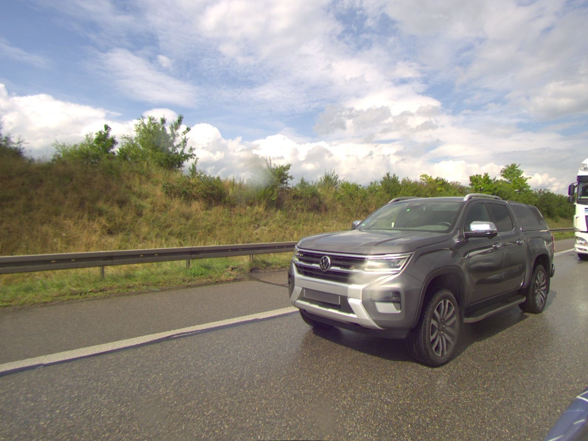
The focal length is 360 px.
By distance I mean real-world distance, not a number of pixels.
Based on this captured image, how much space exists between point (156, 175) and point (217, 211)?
3478 mm

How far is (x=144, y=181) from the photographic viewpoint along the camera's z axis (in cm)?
1686

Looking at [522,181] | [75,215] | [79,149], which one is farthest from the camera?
[522,181]

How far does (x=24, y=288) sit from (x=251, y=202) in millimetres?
13824

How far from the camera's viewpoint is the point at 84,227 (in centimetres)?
1218

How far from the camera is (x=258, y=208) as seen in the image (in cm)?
1993

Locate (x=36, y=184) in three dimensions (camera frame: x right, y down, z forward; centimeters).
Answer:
(-901, -122, 1278)

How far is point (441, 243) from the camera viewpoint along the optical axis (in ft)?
12.6

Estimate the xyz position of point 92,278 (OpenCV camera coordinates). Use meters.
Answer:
(-4.20, 1.15, 7.63)

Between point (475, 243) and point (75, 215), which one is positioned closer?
point (475, 243)

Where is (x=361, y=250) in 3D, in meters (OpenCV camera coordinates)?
(0.69, 0.29, 3.72)

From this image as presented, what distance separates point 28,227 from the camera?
35.4 ft

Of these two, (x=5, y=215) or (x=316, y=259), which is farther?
(x=5, y=215)

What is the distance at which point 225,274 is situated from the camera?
910 centimetres

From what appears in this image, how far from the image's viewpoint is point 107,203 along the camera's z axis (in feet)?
44.3

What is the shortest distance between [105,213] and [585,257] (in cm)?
1805

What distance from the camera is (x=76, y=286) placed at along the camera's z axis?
7152 mm

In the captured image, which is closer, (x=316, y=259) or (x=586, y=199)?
(x=316, y=259)

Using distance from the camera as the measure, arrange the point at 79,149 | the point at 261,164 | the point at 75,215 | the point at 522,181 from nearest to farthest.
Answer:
1. the point at 75,215
2. the point at 79,149
3. the point at 261,164
4. the point at 522,181

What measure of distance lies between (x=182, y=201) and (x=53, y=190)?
209 inches

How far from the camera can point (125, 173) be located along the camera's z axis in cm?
1668

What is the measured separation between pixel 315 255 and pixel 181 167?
18.0 m

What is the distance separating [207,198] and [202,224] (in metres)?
2.94
